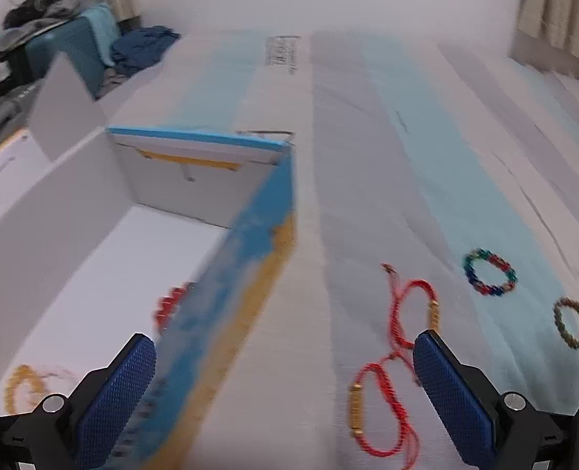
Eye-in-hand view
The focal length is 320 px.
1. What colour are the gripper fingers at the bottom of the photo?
Black
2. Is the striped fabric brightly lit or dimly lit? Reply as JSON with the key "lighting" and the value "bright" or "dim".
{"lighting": "bright"}
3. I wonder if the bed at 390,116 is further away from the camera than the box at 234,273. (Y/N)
Y
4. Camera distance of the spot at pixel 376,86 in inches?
26.4 inches
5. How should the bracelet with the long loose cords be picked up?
Gently, without snagging the cords
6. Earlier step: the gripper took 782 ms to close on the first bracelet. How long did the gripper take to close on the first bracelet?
The gripper took 782 ms to close on the first bracelet.
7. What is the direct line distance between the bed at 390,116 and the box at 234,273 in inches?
19.6 inches
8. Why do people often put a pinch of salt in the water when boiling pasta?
Salt seasons the pasta as it absorbs the water.
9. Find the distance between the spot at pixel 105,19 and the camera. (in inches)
28.5 inches
